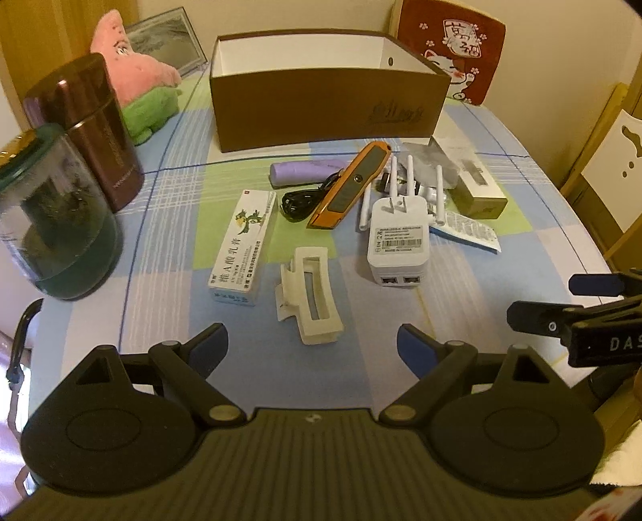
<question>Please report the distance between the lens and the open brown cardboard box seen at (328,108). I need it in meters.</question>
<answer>Roughly 0.363 meters from the viewpoint.</answer>
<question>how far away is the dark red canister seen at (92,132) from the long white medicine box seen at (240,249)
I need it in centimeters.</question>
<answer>Best guess: 21.1 centimeters.</answer>
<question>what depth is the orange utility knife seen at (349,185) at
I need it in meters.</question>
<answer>Roughly 0.321 meters from the viewpoint.</answer>
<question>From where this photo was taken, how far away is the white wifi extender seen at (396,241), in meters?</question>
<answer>It's 0.265 meters away.</answer>
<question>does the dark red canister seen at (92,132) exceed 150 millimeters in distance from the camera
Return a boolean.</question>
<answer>True</answer>
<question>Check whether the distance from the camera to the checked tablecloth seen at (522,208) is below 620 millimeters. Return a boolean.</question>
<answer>True</answer>
